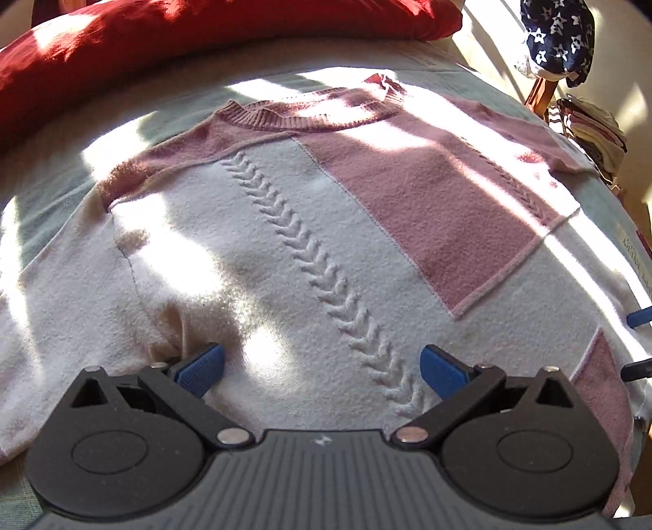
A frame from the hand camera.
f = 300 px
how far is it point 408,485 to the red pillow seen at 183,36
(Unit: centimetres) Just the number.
51.3
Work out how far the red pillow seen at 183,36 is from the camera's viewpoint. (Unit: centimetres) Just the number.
30.4
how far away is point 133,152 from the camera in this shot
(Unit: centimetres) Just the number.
23.5
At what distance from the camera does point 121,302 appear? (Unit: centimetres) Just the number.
15.0
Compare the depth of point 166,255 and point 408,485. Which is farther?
point 166,255
